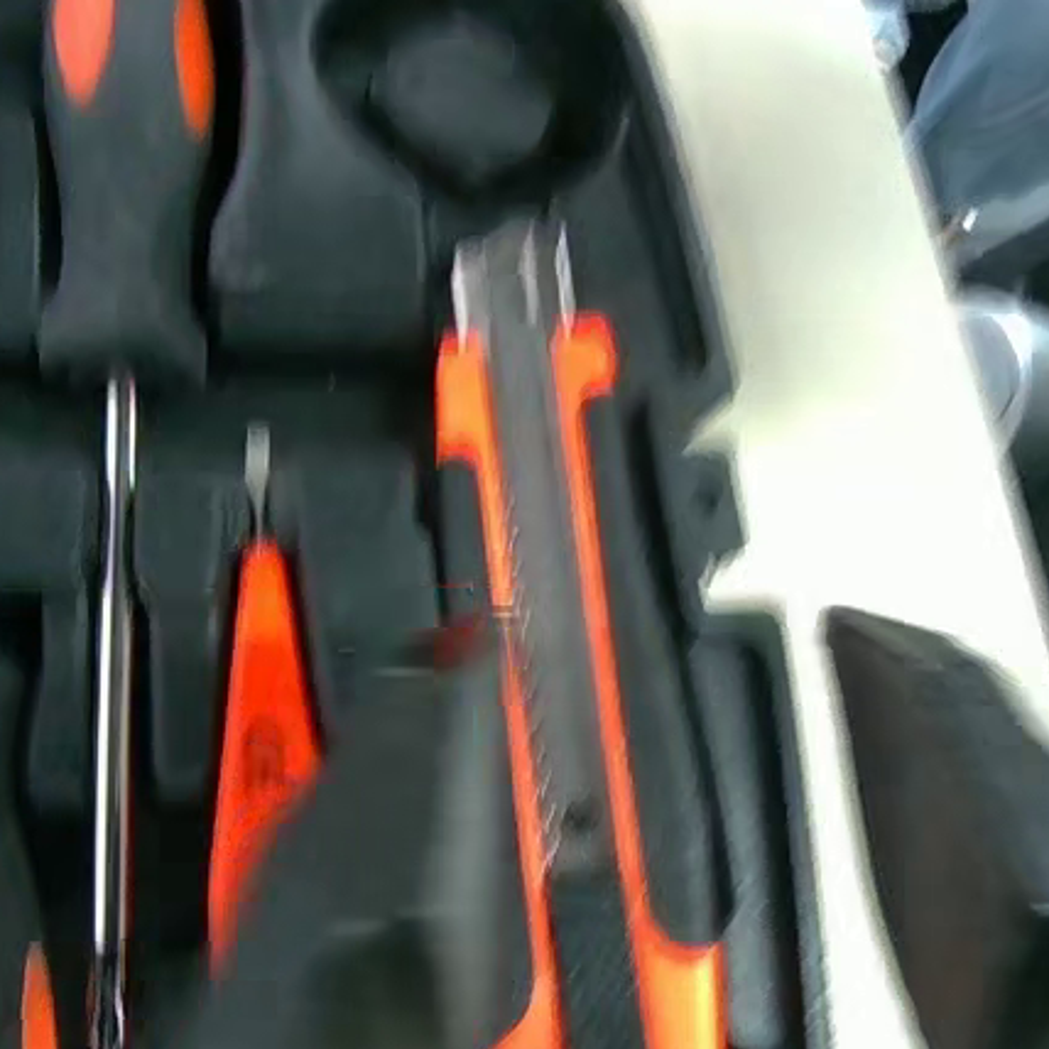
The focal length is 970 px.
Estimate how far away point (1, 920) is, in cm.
11.8
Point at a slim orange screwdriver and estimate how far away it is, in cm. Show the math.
Pixel: (265, 746)
Edges: (229, 697), (310, 704)
Size in the image = √((310 - 229)² + (704 - 697)²) = 81 px
Real size ≈ 1.1 cm
Distance = focal length · real size / size in the image = 970 · 1.1 / 81 = 13.2 cm
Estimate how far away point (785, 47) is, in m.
0.232
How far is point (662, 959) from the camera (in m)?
0.133
